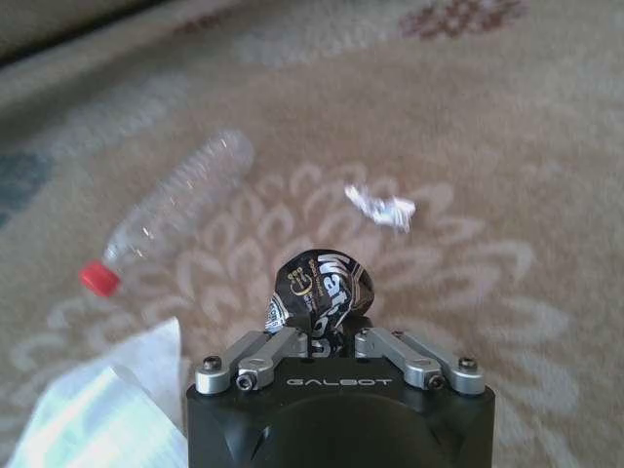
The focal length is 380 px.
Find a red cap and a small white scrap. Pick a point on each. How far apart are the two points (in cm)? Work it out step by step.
Red cap: at (98, 278), depth ≈ 32.9 cm
Small white scrap: at (393, 212), depth ≈ 34.2 cm
Gap in the image plane ≈ 26.4 cm
Depth gap = 34.2 − 32.9 = 1.3 cm
Total distance = √(gap in the image plane² + depth gap²) = √(26.4² + 1.3²) = 26.4 cm
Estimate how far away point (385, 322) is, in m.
0.28
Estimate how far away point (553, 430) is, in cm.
20.6
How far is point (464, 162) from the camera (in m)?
0.38
